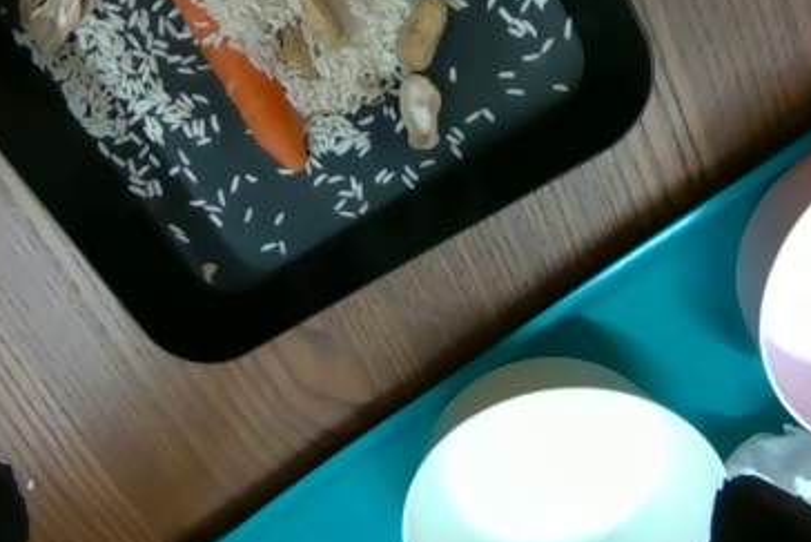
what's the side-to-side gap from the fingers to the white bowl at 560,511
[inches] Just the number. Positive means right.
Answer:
+3.2
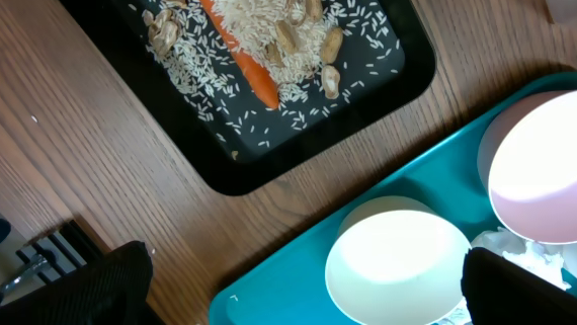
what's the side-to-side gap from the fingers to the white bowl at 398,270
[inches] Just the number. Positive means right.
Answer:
+3.4
